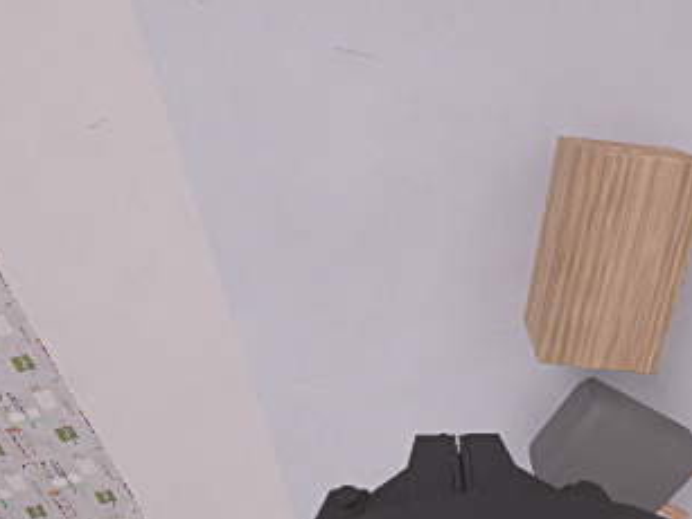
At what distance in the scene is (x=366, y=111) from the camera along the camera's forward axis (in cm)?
16.2

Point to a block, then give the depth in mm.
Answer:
(614, 251), 134 mm

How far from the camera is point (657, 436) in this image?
16.1 centimetres

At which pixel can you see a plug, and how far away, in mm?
(618, 450), 163 mm

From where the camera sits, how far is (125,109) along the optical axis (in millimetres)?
176

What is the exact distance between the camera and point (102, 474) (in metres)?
1.435

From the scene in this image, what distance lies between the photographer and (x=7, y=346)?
1.340 metres

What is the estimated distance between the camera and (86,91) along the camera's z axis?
176 millimetres

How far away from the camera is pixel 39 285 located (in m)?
0.202

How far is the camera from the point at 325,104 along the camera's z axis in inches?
6.45
